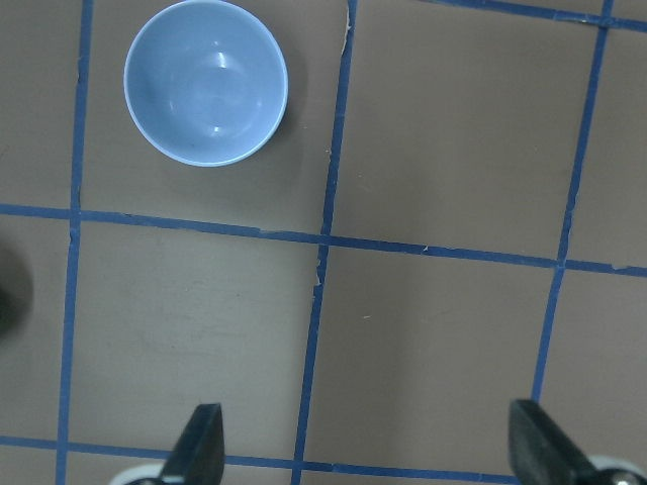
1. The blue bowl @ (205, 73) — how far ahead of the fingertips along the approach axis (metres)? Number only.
0.293
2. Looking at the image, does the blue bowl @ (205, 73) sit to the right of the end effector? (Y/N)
N
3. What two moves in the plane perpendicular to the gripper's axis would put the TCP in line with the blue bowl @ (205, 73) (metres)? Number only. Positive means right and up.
(-0.126, 0.183)
